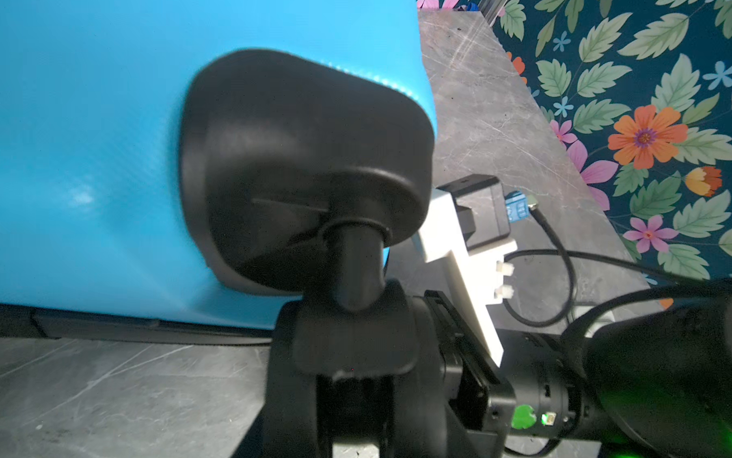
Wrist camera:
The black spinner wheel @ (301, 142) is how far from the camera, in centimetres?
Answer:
5.8 cm
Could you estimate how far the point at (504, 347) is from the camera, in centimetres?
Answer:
16.1 cm
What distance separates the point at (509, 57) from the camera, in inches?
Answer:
21.2 in
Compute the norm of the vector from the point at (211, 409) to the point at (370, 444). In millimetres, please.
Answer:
227 mm
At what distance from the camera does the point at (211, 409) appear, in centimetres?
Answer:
22.4 cm
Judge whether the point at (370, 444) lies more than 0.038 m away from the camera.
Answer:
Yes
